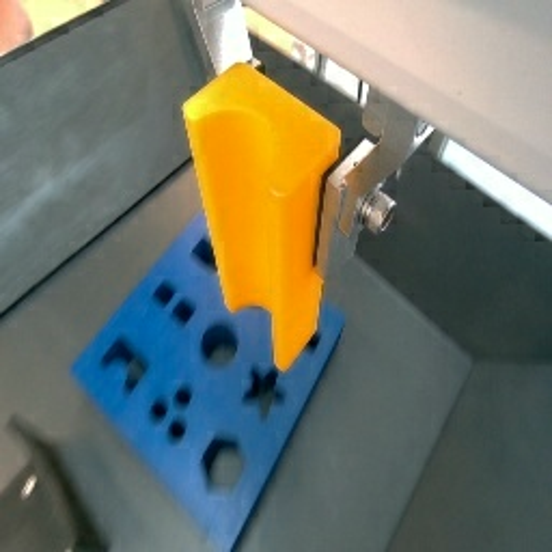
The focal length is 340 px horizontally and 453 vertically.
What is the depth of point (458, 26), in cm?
6.1
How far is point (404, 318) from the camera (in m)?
0.459
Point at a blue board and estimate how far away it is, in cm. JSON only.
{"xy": [195, 387], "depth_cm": 36.4}
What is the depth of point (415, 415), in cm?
40.4
